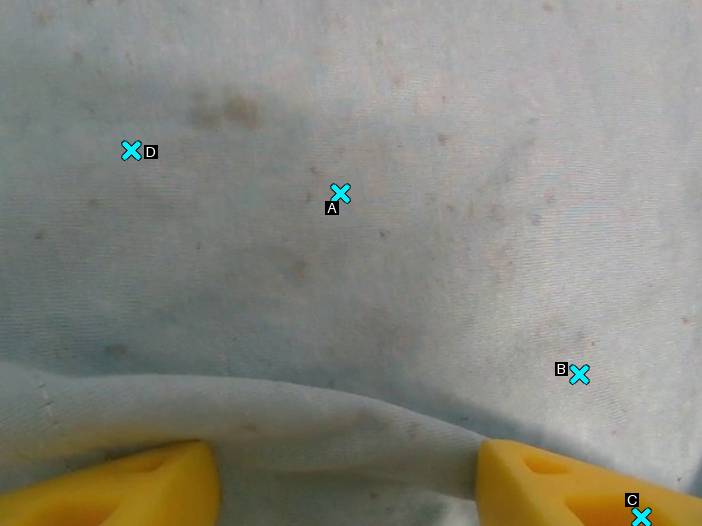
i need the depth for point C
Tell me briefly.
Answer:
The camera sees point C at a depth of 2.7 inches.
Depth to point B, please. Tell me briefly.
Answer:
The range from the camera to point B is 4.8 inches.
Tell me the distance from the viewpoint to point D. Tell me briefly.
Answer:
The camera is separated from point D by 3.5 inches.
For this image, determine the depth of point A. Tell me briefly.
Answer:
The distance from the camera to point A is 4.1 inches.
